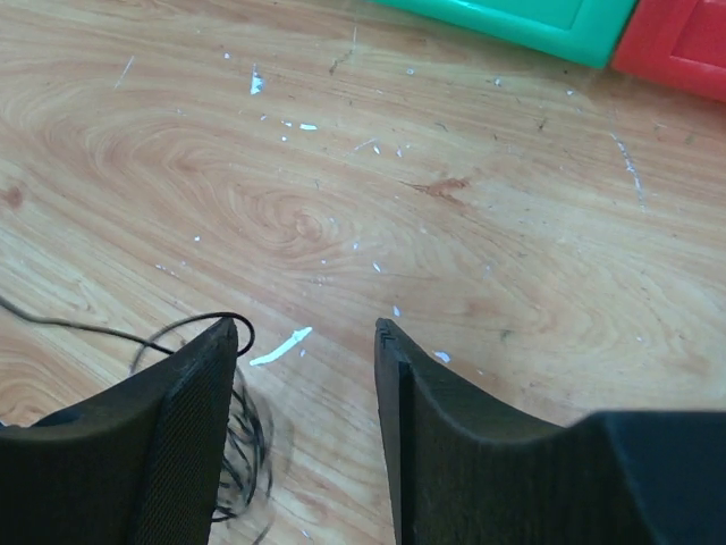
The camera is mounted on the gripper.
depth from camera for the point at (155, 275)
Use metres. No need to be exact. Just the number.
0.25
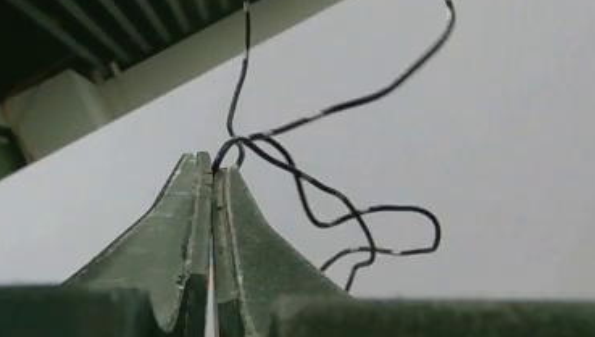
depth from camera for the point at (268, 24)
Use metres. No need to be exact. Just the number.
4.22
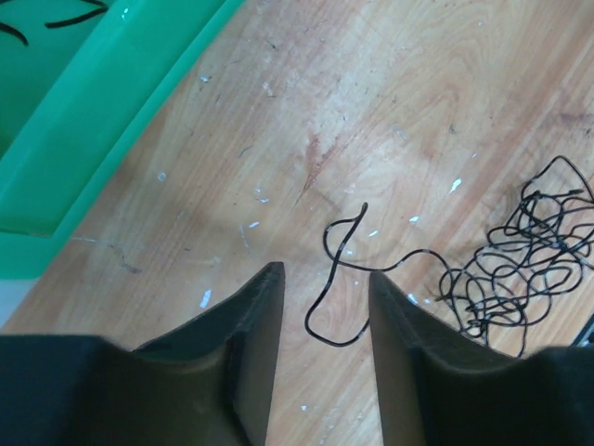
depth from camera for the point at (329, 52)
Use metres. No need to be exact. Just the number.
0.16
